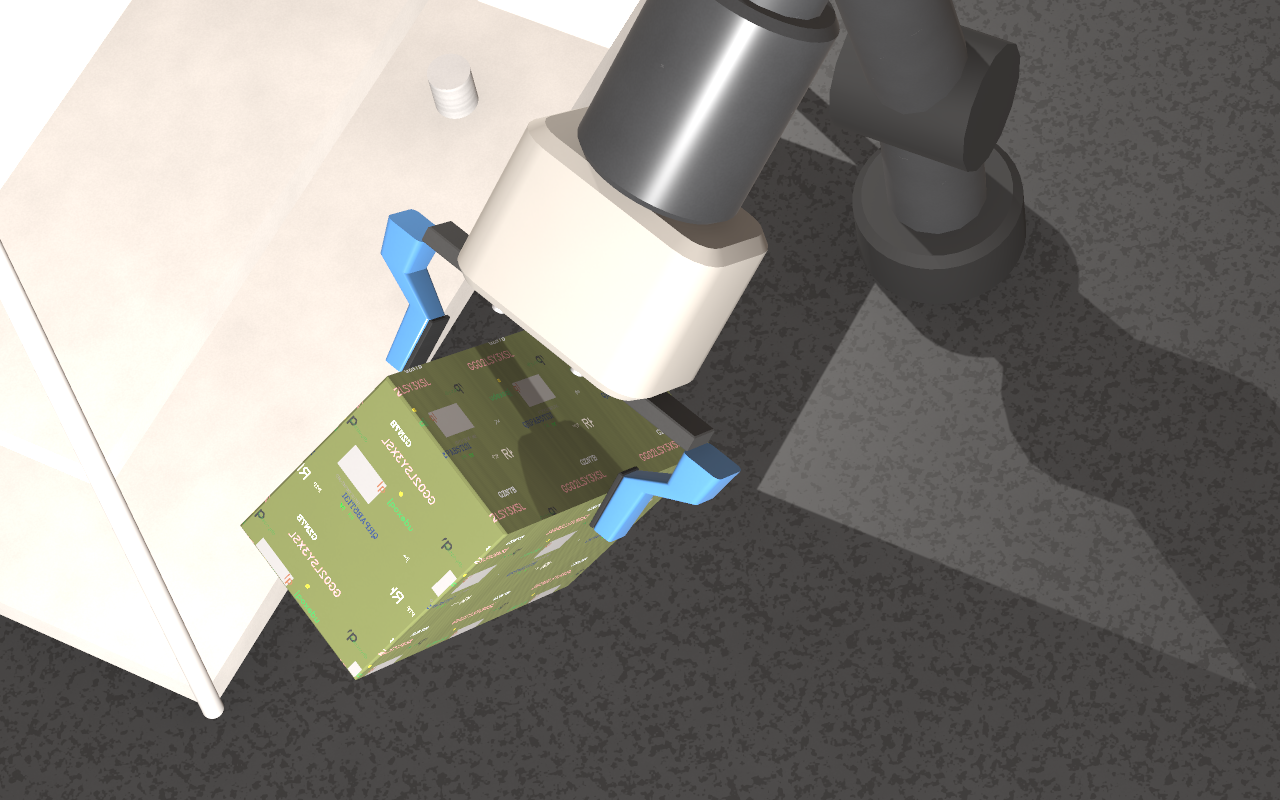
Operator: how far away is the box at x=451, y=499 from the cap at x=452, y=86
[1] 0.50 m
[2] 0.35 m
Robot: [1] 0.50 m
Operator: Out of the spot at pixel x=501, y=319 and the spot at pixel x=562, y=300, which one is the farther away?
[1] the spot at pixel x=501, y=319
[2] the spot at pixel x=562, y=300
Robot: [1] the spot at pixel x=501, y=319
Operator: Estimate the distance from the camera to the spot at pixel x=965, y=125.
[1] 1.57 m
[2] 0.75 m
Robot: [1] 1.57 m
Operator: Which has the lower depth value, the box at x=451, y=499 or the cap at x=452, y=86?
[1] the box
[2] the cap
Robot: [1] the box
Operator: For this image, determine the depth of the spot at pixel x=767, y=173.
[1] 1.22 m
[2] 1.72 m
Robot: [2] 1.72 m
Operator: How far is the spot at pixel x=983, y=175 from me, looking through this camera?
[1] 2.53 m
[2] 1.65 m
Robot: [2] 1.65 m
Operator: Measure how far the spot at pixel x=501, y=319 and the spot at pixel x=1151, y=707 are from each other.
[1] 0.16 m
[2] 0.33 m
[3] 0.07 m
Robot: [2] 0.33 m
